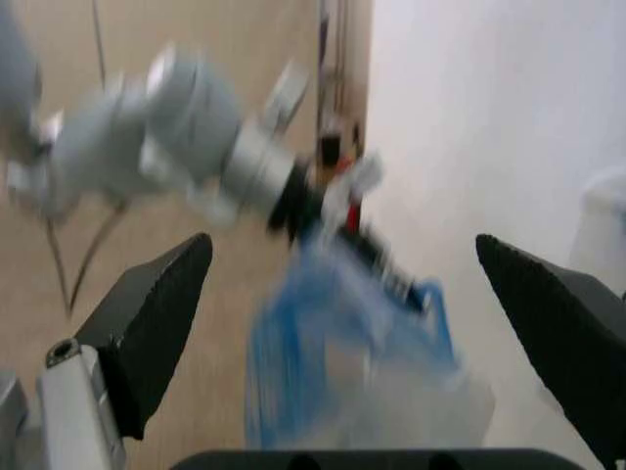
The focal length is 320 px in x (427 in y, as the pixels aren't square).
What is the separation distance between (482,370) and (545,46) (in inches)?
18.24

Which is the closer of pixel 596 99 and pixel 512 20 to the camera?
pixel 596 99

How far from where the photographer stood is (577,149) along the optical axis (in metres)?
0.472

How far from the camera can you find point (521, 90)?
1.805 feet

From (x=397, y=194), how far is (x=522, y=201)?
375 millimetres

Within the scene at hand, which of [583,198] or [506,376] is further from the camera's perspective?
[506,376]

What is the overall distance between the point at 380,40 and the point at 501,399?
0.777 metres

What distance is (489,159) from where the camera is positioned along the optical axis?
615mm

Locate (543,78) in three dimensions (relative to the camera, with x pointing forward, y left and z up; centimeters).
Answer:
(51.5, -38.6, 19.7)

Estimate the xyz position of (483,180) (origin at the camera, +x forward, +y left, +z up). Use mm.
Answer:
(631, -350, 86)

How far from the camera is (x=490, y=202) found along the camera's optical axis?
619mm

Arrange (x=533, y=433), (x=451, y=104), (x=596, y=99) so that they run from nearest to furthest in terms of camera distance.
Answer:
(x=596, y=99), (x=533, y=433), (x=451, y=104)

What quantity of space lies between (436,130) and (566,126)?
0.288m

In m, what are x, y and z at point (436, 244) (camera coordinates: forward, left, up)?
(0.763, -0.308, -0.012)

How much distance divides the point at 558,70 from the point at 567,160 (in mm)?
108

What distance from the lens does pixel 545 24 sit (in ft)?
1.668

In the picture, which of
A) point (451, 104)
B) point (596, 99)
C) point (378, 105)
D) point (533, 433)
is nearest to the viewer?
point (596, 99)

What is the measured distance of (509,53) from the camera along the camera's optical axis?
1.866 ft

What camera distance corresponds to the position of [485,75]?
0.616 m

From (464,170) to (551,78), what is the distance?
200mm

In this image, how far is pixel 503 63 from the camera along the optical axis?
0.580 metres

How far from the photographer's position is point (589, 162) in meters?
0.459
